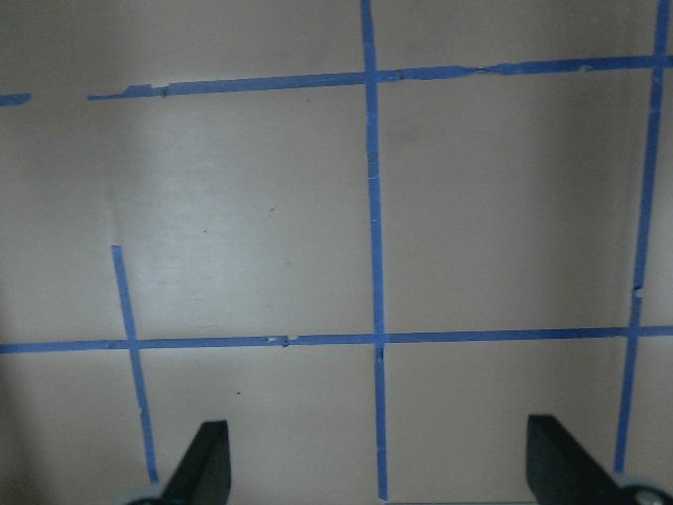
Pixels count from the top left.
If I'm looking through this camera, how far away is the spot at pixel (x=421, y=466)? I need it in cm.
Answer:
approx. 50.8 cm
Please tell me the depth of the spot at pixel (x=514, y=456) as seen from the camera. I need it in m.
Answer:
approx. 0.499 m
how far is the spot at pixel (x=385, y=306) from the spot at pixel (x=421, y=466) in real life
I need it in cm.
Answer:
approx. 18.1 cm
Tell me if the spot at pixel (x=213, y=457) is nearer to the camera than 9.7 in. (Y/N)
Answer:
Y
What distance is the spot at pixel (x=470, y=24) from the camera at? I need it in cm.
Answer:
approx. 40.1 cm
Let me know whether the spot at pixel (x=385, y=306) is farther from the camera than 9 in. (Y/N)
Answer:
Y
